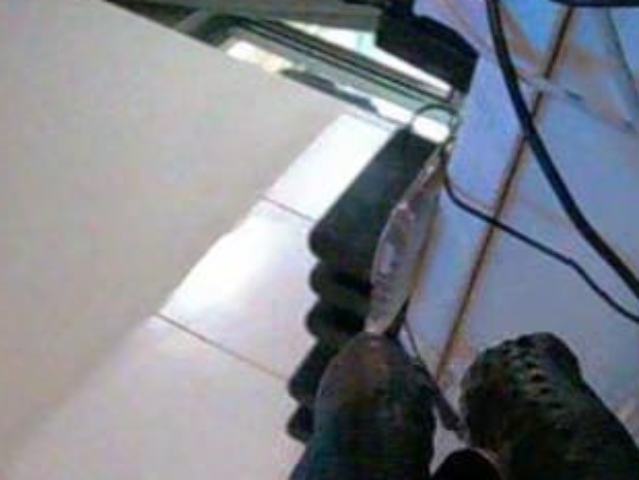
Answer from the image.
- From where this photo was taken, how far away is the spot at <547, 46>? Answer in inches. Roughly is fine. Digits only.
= 17
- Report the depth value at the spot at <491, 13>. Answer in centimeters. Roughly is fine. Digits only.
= 42
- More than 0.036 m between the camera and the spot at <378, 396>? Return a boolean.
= True
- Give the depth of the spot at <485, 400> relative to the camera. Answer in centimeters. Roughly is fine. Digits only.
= 9
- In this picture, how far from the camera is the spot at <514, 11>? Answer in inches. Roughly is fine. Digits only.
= 17
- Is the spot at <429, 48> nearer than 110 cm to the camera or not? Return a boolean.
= True
